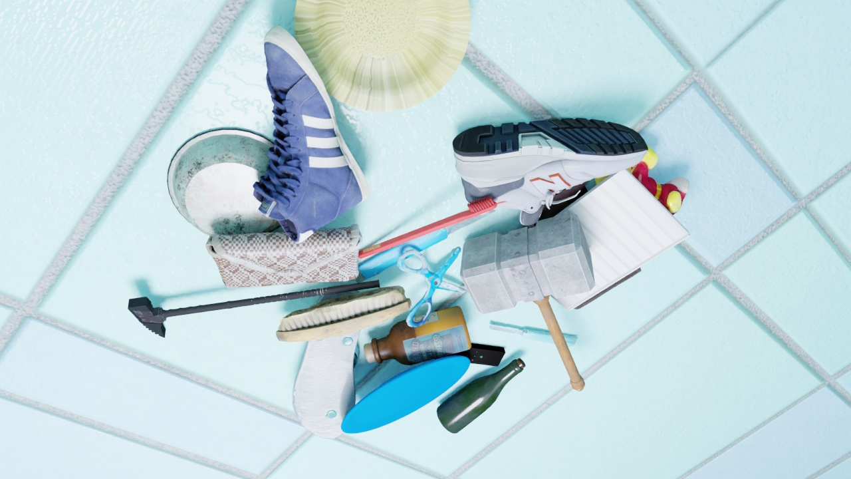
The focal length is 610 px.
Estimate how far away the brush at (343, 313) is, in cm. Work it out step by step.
Edges: (277, 330), (409, 300)
Real size across the line of sight ≈ 18.8 cm
Size in pixels = √((409 - 277)² + (330 - 300)²) = 135 px
Depth = focal length · real size / size in pixels = 610 · 18.8 / 135 = 84.9 cm
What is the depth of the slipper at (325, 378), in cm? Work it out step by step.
Edges: (328, 337), (321, 437)
Real size across the line of sight ≈ 15.4 cm
Size in pixels = √((328 - 321)² + (437 - 337)²) = 100 px
Depth = focal length · real size / size in pixels = 610 · 15.4 / 100 = 93.9 cm
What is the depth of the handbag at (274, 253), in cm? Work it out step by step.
Edges: (207, 250), (361, 239)
Real size across the line of sight ≈ 19.8 cm
Size in pixels = √((361 - 207)² + (250 - 239)²) = 154 px
Depth = focal length · real size / size in pixels = 610 · 19.8 / 154 = 78.4 cm
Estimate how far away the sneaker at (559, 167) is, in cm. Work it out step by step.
Edges: (455, 164), (647, 148)
Real size across the line of sight ≈ 24.7 cm
Size in pixels = √((647 - 455)² + (164 - 148)²) = 193 px
Depth = focal length · real size / size in pixels = 610 · 24.7 / 193 = 78.1 cm
